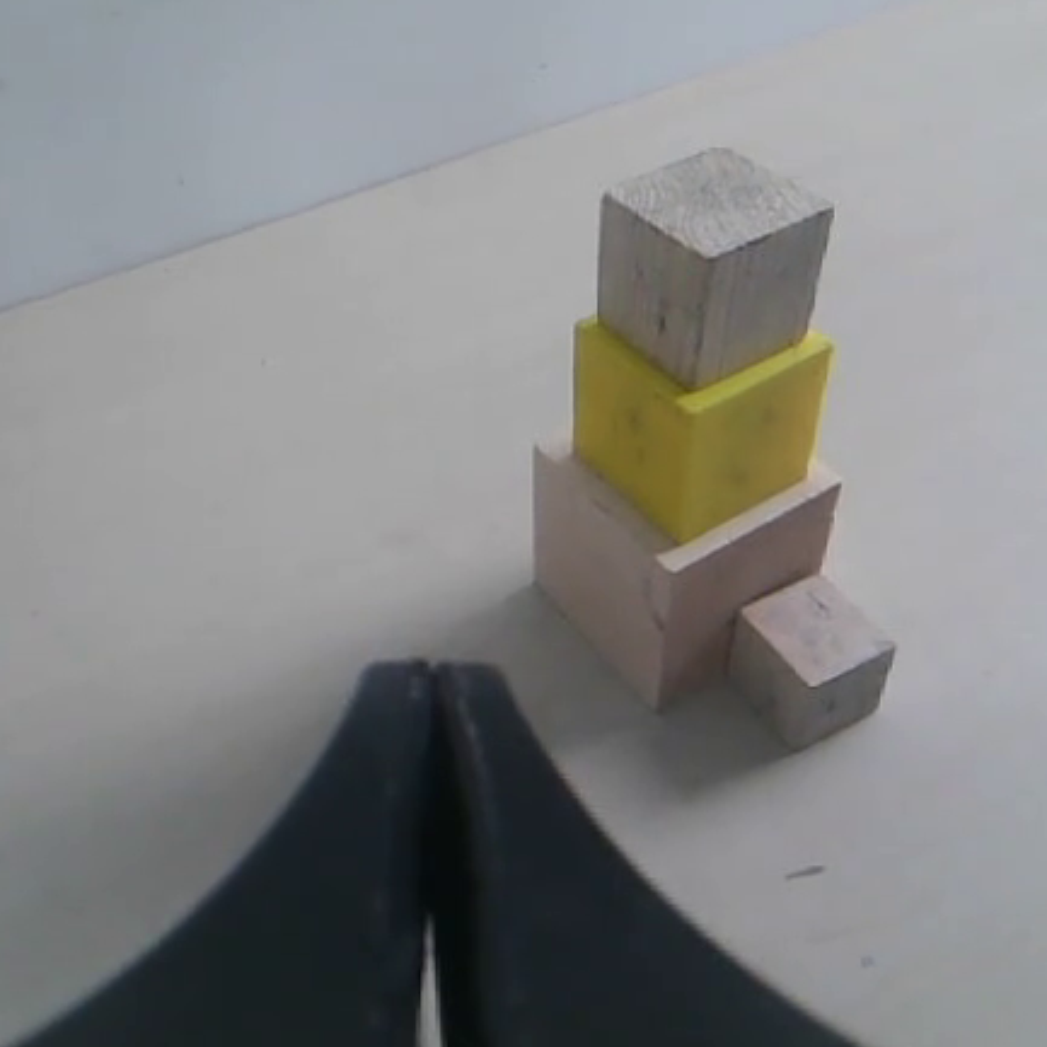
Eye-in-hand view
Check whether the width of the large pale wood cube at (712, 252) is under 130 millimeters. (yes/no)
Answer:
Yes.
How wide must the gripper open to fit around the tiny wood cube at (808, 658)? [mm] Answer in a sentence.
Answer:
From the image, the width of the tiny wood cube at (808, 658) is estimated at 47 millimeters.
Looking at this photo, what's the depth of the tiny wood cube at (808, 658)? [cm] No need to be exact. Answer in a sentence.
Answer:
Seen from the camera, the tiny wood cube at (808, 658) lies at a depth of 39 centimeters.
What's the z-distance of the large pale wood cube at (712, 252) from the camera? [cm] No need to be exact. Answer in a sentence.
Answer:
The distance between the lens and the large pale wood cube at (712, 252) is 31 centimeters.
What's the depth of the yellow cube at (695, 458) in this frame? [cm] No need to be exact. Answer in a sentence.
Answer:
The camera is separated from the yellow cube at (695, 458) by 35 centimeters.
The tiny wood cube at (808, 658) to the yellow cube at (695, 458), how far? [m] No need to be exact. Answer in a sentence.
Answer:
The straight-line distance between the tiny wood cube at (808, 658) and the yellow cube at (695, 458) is 0.09 meters.
